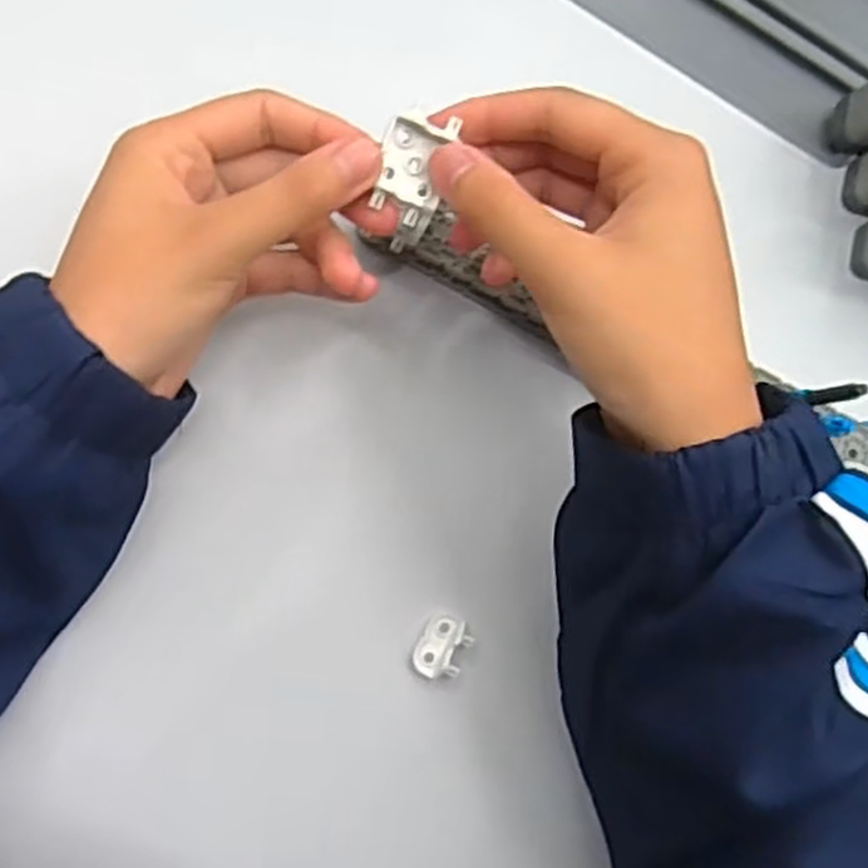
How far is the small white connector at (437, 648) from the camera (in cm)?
35.2
